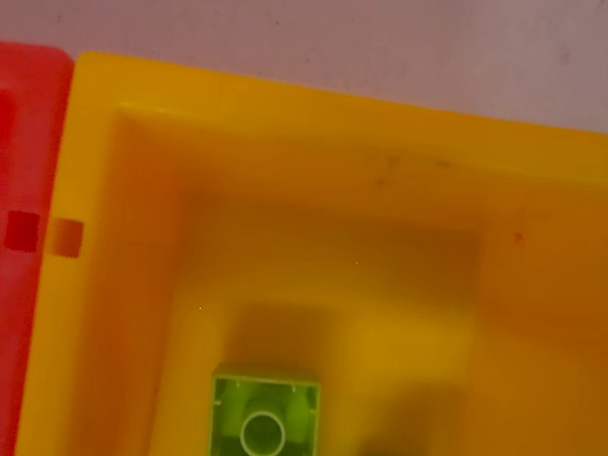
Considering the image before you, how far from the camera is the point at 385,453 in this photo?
0.170 meters

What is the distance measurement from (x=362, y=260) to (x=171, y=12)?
0.340ft

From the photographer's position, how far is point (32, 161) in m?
0.100

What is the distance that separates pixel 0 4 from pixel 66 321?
0.139m

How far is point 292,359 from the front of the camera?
171 millimetres

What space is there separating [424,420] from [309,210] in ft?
0.239

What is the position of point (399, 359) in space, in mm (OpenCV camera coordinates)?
(30, 40, 173)

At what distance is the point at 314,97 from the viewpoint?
0.334 ft

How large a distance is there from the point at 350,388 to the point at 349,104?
0.099m

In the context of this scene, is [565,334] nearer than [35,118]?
No

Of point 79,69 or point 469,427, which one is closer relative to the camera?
point 79,69

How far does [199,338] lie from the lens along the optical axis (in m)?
0.170

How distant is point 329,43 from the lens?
0.184 meters

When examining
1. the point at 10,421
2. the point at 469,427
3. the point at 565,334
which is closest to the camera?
the point at 10,421

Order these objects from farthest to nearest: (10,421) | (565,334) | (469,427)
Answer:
(469,427), (565,334), (10,421)

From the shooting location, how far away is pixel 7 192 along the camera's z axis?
9.9cm

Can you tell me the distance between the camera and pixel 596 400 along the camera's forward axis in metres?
0.110

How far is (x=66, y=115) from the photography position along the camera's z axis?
3.94 inches

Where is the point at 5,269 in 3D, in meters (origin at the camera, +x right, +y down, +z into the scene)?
(-0.059, 0.008, 0.098)

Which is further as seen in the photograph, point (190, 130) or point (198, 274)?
point (198, 274)

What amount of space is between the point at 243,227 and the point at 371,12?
8.1 cm

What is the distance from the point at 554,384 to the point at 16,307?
0.384ft

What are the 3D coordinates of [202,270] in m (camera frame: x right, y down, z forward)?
(-0.034, 0.013, 0.170)
